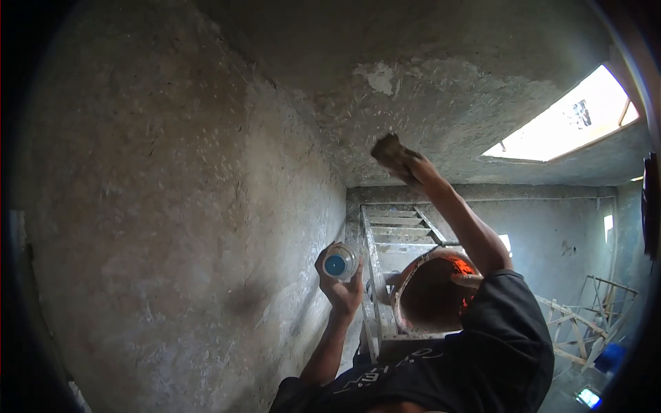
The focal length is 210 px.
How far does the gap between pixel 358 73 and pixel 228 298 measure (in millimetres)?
615

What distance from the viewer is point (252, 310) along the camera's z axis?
43.8cm

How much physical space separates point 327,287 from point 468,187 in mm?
2208

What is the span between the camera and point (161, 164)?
20.6cm

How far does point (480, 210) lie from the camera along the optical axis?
6.543 feet

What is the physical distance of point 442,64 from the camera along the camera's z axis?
0.40 metres

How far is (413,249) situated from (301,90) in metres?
0.86

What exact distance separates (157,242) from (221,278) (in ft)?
0.54

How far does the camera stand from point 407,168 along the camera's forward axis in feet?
1.41

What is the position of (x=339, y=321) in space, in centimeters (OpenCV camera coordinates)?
(1.0, 22.2, 36.5)

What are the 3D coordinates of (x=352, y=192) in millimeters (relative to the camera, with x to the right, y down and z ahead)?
(190, -143, 2234)

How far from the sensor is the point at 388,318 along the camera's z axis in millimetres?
457

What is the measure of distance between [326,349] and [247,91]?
56.6 cm

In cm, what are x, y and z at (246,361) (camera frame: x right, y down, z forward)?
(-20.9, 36.9, 37.2)

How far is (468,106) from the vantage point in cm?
56.4

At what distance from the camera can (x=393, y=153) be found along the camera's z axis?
44.4 centimetres

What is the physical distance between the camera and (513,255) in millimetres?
1820
